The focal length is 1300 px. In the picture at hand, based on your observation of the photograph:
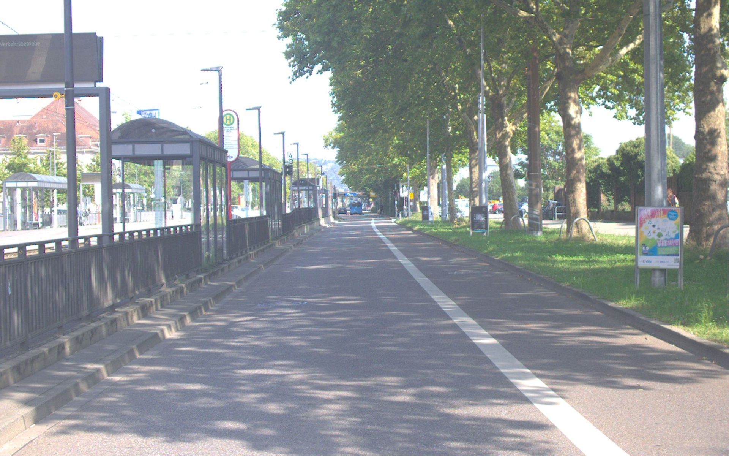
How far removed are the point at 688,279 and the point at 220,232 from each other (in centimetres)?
1019

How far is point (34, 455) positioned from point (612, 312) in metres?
10.0

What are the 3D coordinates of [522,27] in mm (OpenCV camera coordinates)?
(5415, -6591, 43994)

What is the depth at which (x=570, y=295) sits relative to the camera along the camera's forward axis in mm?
19345

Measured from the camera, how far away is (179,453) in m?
7.98

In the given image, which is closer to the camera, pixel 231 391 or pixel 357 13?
pixel 231 391

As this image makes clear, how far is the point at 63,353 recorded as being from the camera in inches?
472

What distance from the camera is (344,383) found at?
10990 millimetres

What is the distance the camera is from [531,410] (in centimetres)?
932

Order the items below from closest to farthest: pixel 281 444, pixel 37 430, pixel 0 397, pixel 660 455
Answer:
pixel 660 455 → pixel 281 444 → pixel 37 430 → pixel 0 397

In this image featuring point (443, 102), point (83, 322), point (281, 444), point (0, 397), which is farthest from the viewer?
point (443, 102)

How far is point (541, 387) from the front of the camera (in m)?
10.6

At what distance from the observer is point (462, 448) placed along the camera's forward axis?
26.3ft

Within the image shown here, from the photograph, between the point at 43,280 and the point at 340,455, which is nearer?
the point at 340,455

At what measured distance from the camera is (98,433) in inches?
343

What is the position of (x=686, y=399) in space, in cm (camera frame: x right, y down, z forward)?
(244, 131, 977)

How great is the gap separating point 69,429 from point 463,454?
287cm

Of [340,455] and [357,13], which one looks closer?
[340,455]

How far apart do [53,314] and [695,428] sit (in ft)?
20.7

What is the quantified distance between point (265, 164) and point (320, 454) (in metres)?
38.0

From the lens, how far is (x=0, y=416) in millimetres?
8913

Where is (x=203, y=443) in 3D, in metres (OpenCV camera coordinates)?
(-1.01, 1.39, 8.29)

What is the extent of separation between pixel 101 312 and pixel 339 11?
76.8 feet
